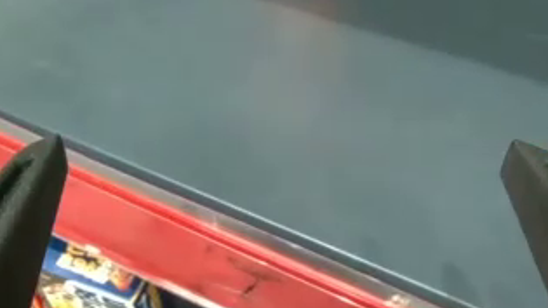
Could you estimate how far point (275, 209) is from the camera in millimetres? Roughly is fine. Say it as you would aloud. Two hundred thirty-four millimetres.
By what amount is point (453, 23) deeper than point (446, 294) in millimetres? Roughly is fine. Say it as you would aloud. One hundred three millimetres.
what depth is point (489, 56) at
Measure in millimetres. Roughly is fine. Say it as you would aloud. Two hundred ninety-nine millimetres.
Could you estimate how far point (364, 185) is from the camera in millimetres? Roughly is fine. Say it as you would aloud. Two hundred forty-three millimetres.
Range to point (425, 204) in millimetres? Roughly is fine. Say it as you would aloud. Two hundred thirty-eight millimetres.
I want to know how far point (453, 23) is from point (413, 33). Measure in millimetres. Roughly is fine. Say it as you would aloud. Twenty-five millimetres.
What's the distance from my viewpoint to point (413, 33) in millimetres? Roughly is fine. Say it as you would aloud. Three hundred nine millimetres.
